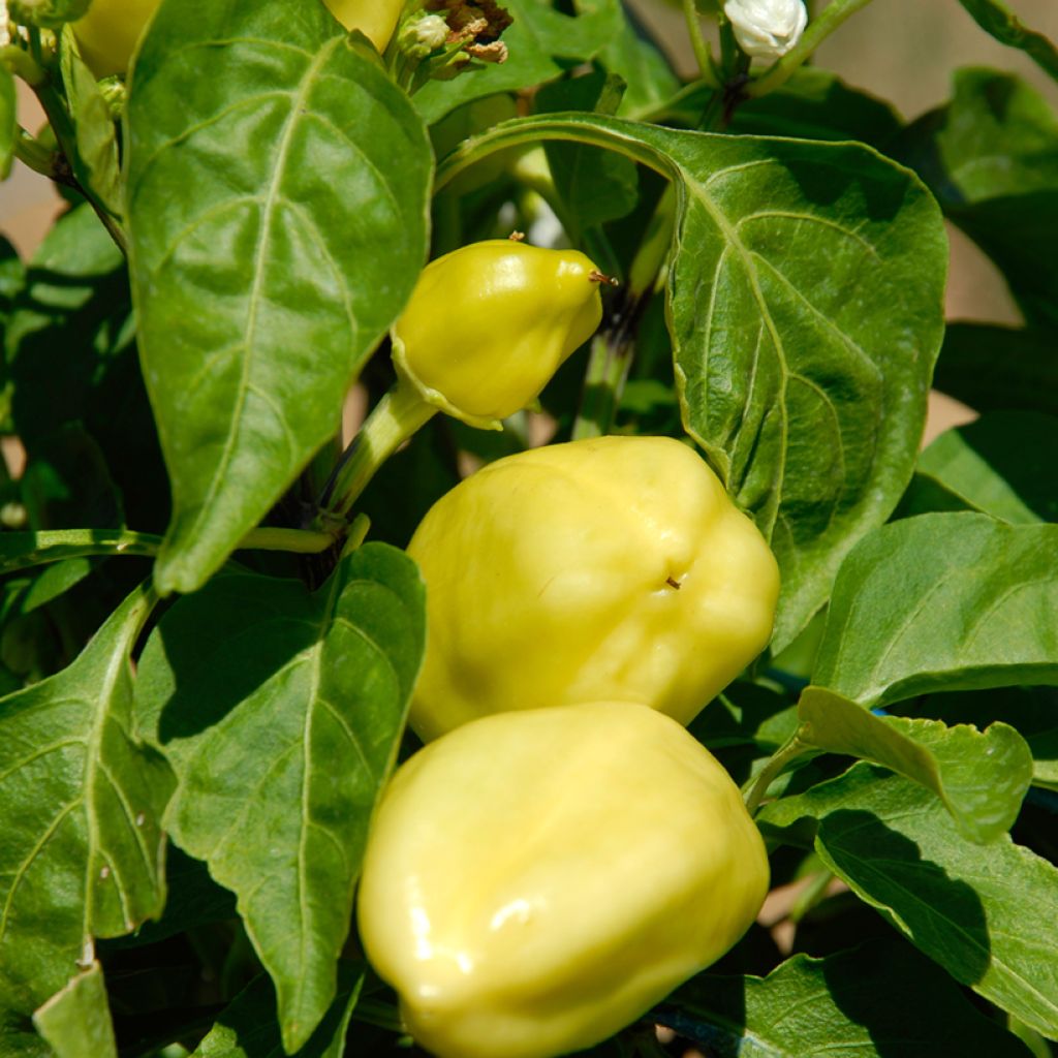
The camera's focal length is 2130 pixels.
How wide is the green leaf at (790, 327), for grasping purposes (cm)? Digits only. 5.2
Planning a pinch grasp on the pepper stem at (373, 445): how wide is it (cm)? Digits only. 0.7
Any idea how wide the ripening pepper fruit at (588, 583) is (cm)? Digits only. 5.7
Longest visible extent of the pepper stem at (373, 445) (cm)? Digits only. 2.8
